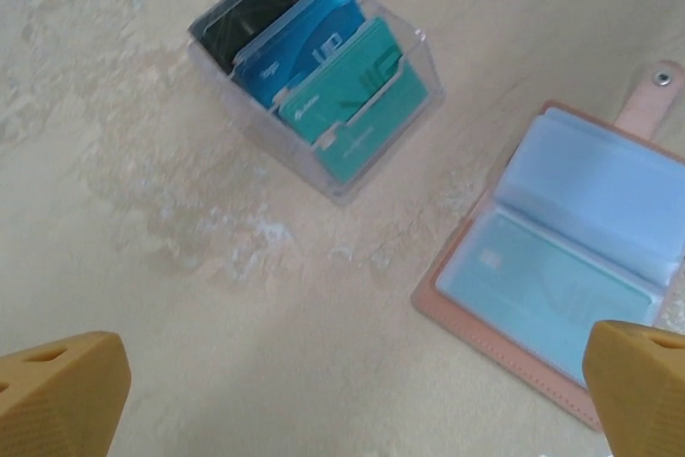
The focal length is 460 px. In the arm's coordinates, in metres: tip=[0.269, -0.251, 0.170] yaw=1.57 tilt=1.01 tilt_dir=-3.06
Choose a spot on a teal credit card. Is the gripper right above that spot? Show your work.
Teal credit card: pixel (336, 90)
Going straight down, the gripper lands at: (386, 410)
Gap right in the picture ≈ -0.022 m
Gap up in the picture ≈ 0.163 m
Picture right, in the arm's axes = (cos(yaw), sin(yaw)) = (cos(1.57), sin(1.57)) = (0.001, 1.000)
Picture up, in the arm's axes = (-sin(yaw), cos(yaw)) = (-1.000, 0.001)
Move = gap right * picture right + gap up * picture up = -0.022 * (0.001, 1.000) + 0.163 * (-1.000, 0.001) = (-0.163, -0.022) m
New position = tip + move = (0.269, -0.251) + (-0.163, -0.022) = (0.106, -0.273) m
Distance to move = sqrt((-0.163)^2 + (-0.022)^2) = 0.164 m
Lined up (within 0.02 m)? 0.164 >= 0.02, so no
